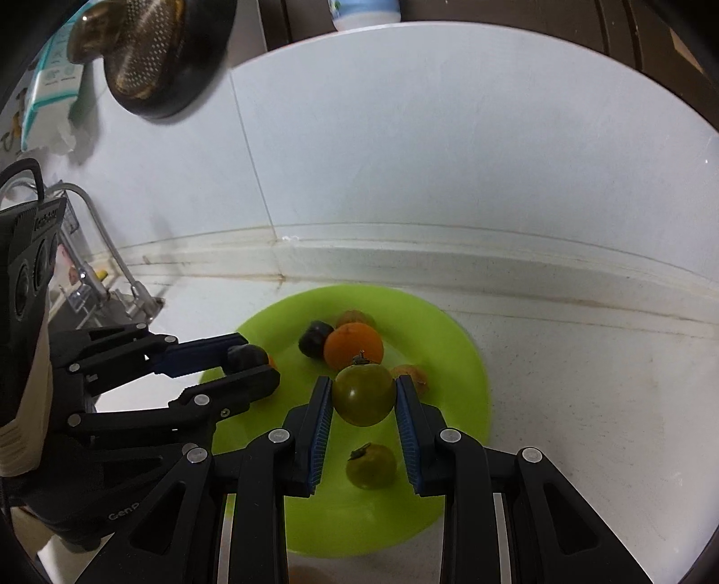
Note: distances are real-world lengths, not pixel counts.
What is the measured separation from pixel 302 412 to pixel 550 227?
245 mm

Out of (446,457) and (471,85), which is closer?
(446,457)

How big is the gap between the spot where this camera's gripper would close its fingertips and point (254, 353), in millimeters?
62

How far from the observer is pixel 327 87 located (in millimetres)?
169

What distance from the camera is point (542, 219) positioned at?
0.651 feet

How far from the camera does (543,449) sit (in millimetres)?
140

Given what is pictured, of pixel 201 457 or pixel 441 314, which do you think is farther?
pixel 441 314

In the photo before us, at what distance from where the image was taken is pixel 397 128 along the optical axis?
18.5cm

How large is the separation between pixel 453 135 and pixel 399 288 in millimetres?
156

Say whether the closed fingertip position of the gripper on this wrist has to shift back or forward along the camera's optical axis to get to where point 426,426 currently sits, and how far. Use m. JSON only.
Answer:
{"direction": "back", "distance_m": 0.050}

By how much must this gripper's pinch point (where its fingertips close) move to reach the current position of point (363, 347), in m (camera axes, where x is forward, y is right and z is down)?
(0.051, -0.001, -0.011)

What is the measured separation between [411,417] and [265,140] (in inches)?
10.15

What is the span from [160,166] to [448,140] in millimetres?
346

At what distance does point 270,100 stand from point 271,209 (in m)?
0.118

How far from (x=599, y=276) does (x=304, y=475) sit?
291mm

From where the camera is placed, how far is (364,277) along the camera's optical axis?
0.284m

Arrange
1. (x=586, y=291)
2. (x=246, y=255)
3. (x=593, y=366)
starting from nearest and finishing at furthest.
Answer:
(x=593, y=366), (x=586, y=291), (x=246, y=255)

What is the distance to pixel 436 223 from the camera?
23.7 cm

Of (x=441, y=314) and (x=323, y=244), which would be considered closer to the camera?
(x=441, y=314)

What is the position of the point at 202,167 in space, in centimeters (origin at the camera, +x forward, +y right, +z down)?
(24.8, -18.5, -16.2)

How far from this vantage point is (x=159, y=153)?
0.240 meters

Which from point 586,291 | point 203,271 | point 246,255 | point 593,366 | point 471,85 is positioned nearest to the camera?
point 471,85

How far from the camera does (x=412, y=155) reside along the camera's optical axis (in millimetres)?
198

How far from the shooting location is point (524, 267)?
0.731 ft

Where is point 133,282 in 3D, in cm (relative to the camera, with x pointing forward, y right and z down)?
(29.5, -33.0, -3.8)

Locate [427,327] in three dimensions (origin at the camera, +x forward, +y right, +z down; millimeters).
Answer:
(211, 49, 15)

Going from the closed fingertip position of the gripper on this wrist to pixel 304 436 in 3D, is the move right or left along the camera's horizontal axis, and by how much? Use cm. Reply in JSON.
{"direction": "left", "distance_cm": 1.9}
